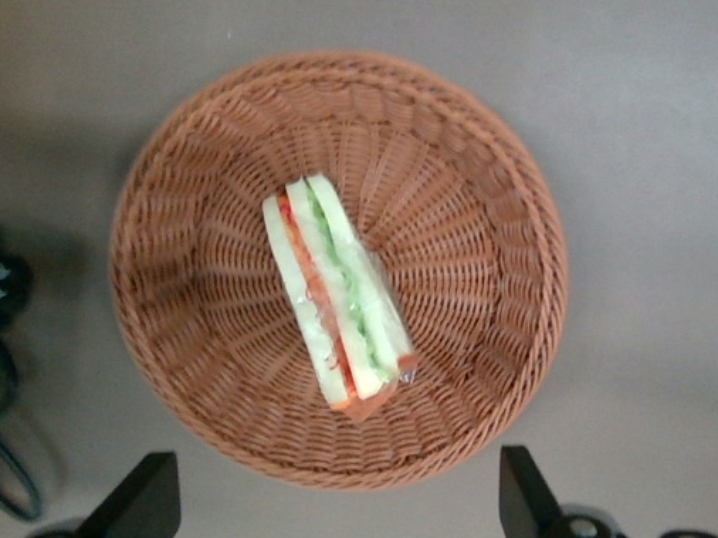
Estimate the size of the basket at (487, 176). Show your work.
Physical size ~ 29.0 cm
Opposite edges: (111, 271), (566, 271)
Apparent size = 566 - 111 = 455 px
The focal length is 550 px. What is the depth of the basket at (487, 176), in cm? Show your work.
Distance = focal length * physical size / apparent size = 550 * 29.0 / 455 = 35.1 cm
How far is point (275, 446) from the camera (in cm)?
39.8
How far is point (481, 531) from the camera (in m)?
0.47
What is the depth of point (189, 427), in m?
0.38
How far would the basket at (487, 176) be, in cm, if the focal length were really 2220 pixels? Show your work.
Distance = focal length * physical size / apparent size = 2220 * 29.0 / 455 = 141.5 cm
